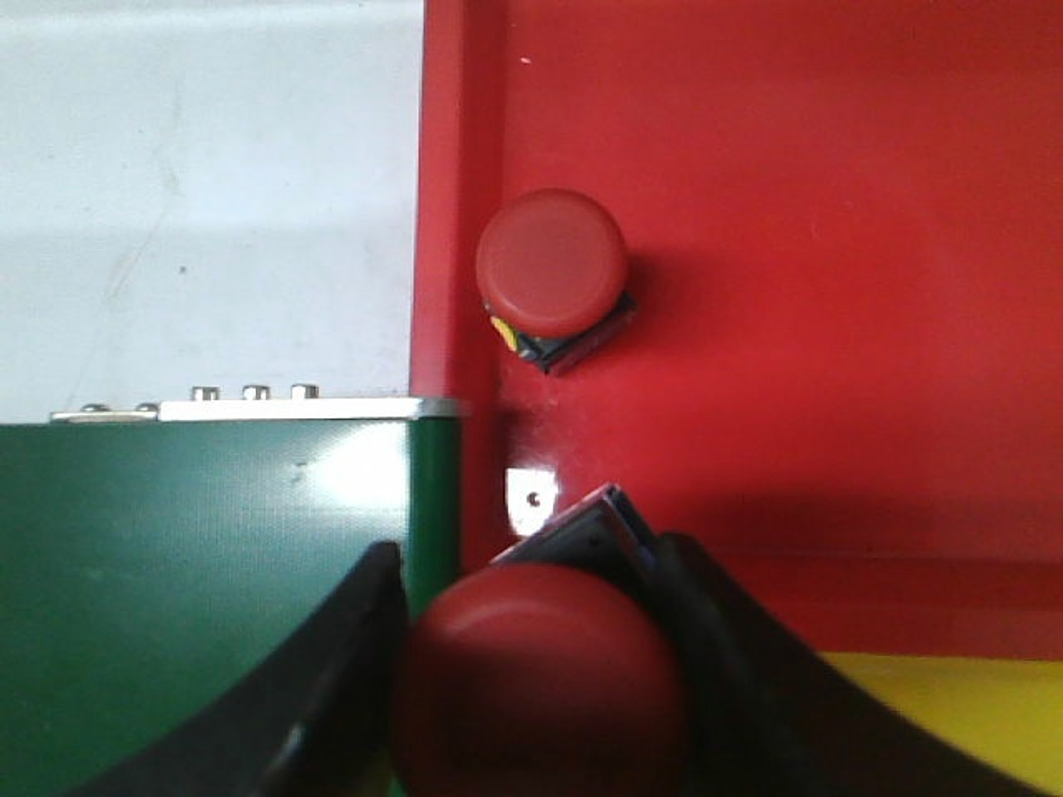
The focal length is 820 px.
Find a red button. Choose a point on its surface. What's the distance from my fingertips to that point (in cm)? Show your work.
Where the fingertips would meet: pixel (547, 603), depth ≈ 11.7 cm
Red button: pixel (552, 258), depth ≈ 20.5 cm
Forward = object depth − fingertip depth = 20.5 − 11.7 = 8.8 cm
Right of the fingertips ≈ 0.4 cm
Down from the fingertips ≈ -6.2 cm
Total distance = √(forward² + right² + down²) = √(8.8² + 0.4² + (-6.2)²) = 10.8 cm
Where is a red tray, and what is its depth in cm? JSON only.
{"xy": [827, 394], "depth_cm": 26.5}
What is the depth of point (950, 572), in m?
0.245
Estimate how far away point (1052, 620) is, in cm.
22.2
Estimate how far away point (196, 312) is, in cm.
29.3
